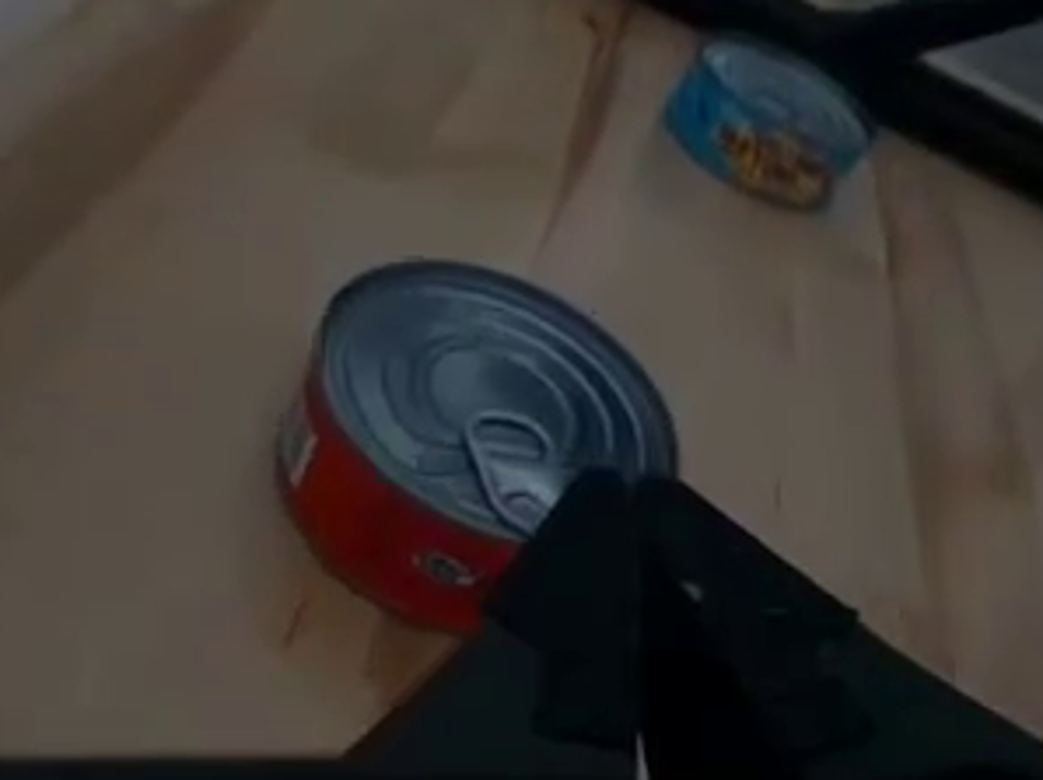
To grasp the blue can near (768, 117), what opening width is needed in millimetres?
Roughly 80 millimetres.
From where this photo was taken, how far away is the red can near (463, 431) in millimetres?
Roughly 235 millimetres.
